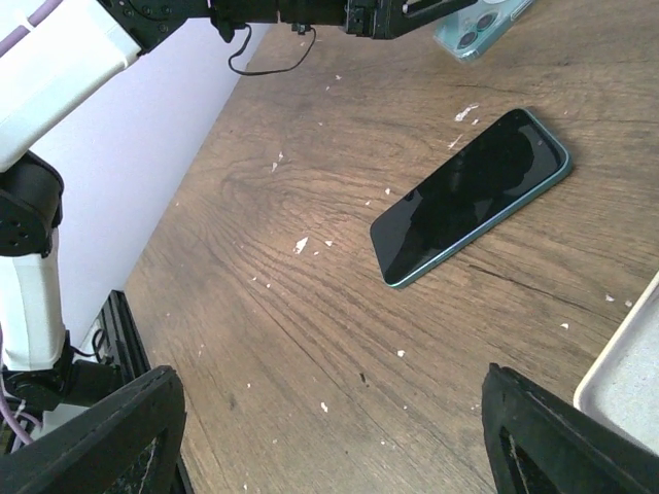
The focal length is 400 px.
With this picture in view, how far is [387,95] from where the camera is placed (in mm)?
416

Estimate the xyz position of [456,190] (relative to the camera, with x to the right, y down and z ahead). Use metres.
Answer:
(0.093, -0.041, 0.290)

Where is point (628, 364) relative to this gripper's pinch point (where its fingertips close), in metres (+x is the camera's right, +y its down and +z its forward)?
(0.136, 0.019, 0.086)

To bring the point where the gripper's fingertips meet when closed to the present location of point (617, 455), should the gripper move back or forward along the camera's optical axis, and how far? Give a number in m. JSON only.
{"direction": "back", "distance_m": 0.038}

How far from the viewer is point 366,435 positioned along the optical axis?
270mm

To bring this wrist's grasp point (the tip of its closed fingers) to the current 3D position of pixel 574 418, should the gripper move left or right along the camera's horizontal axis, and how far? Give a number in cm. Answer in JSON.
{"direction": "right", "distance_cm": 4.1}

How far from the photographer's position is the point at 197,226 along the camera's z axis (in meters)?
0.651

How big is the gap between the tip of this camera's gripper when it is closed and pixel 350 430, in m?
0.209

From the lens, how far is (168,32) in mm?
318

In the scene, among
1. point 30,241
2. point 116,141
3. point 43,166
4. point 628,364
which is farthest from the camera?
point 116,141

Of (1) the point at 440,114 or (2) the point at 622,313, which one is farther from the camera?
(1) the point at 440,114

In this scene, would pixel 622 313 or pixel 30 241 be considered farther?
pixel 30 241

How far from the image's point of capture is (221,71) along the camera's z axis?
856mm

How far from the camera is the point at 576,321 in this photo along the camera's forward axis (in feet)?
0.682

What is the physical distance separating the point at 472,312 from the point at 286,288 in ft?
0.664

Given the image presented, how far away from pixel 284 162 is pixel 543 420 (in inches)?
18.94

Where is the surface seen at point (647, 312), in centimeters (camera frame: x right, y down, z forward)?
(14.8, 3.0, 18.4)

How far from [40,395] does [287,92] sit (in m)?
0.540

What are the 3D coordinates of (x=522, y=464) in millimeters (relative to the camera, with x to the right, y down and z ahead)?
(39, 44, 80)

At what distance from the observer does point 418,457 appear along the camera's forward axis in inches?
9.39

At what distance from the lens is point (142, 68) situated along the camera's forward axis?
773mm

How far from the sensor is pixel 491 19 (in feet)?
1.090

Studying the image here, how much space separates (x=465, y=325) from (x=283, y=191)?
0.300 meters

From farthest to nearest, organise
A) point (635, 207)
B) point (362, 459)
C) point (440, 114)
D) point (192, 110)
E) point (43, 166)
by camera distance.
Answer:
point (192, 110) → point (43, 166) → point (440, 114) → point (362, 459) → point (635, 207)

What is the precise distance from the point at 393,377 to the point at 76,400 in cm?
50.7

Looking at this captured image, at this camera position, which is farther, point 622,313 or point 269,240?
point 269,240

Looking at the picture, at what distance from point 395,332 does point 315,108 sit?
0.342 meters
